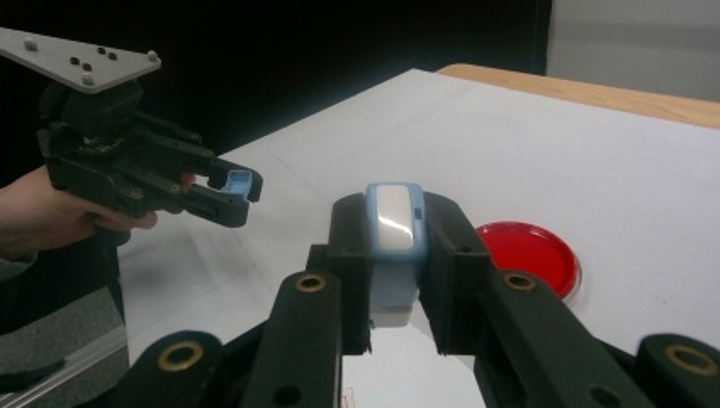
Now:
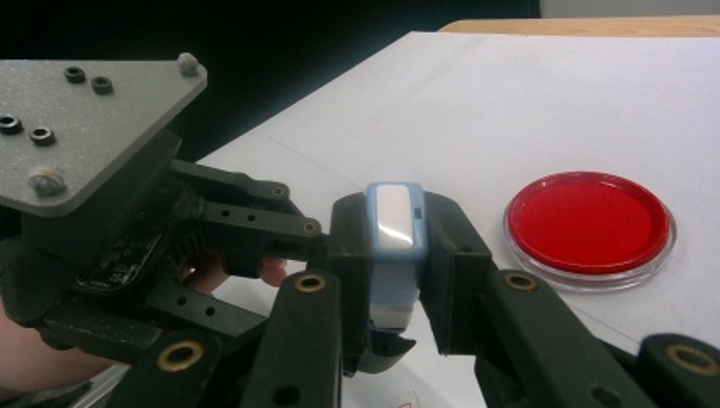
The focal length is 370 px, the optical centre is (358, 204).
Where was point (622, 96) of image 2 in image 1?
[574, 158]
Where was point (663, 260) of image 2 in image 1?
[564, 303]
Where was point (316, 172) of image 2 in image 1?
[304, 190]
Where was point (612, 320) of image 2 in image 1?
hidden
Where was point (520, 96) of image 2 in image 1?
[491, 145]
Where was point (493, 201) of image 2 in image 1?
hidden
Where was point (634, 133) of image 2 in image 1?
[574, 193]
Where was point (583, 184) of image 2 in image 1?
[519, 232]
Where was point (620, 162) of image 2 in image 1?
[557, 216]
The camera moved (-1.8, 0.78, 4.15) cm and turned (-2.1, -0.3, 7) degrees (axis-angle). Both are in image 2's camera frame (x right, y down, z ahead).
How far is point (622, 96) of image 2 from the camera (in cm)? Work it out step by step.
Match in image 1: (574, 158)
Lens distortion: small
Corrected for the turn = (574, 158) rotated by (2.1, 0.3, -7) degrees = (570, 118)
Shift in x = 570 - 622 = -52 px
Pixels from centre = 570 - 358 = 212 px
Depth = (focal length * move right - pixels from centre * move ahead) / shift = (370 * (-1.8) - 212 * 4.15) / (-52) = (-666 - 879.8) / (-52) = -1545.8 / (-52) = 29.7 cm
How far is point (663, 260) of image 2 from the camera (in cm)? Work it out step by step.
Match in image 1: (564, 303)
Lens distortion: small
Corrected for the turn = (564, 303) rotated by (2.1, 0.3, -7) degrees = (575, 263)
Shift in x = 575 - 663 = -88 px
Pixels from centre = 575 - 358 = 217 px
Depth = (focal length * move right - pixels from centre * move ahead) / shift = (370 * (-1.8) - 217 * 4.15) / (-88) = (-666 - 900.55) / (-88) = -1566.55 / (-88) = 17.8 cm
